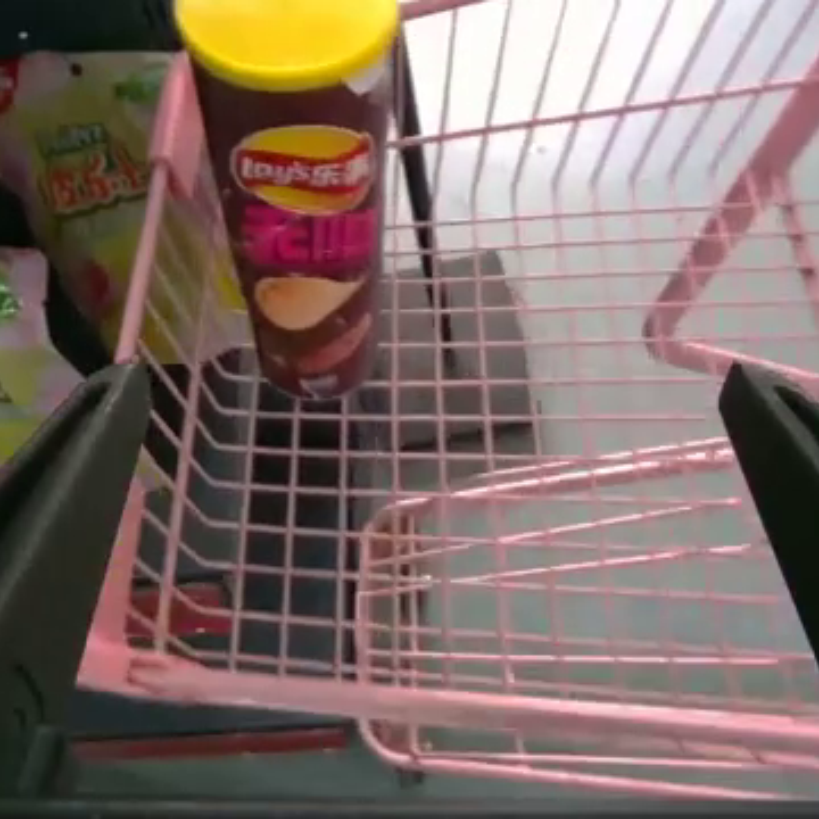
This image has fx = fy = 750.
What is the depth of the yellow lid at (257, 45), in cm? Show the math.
Physical size: about 6.3 cm
Edges: (187, 45), (387, 45)
Apparent size = 387 - 187 = 200 px
Distance from the camera = focal length * physical size / apparent size = 750 * 6.3 / 200 = 23.6 cm
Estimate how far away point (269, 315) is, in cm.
35.1
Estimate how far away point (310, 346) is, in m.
0.367
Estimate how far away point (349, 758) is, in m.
0.859
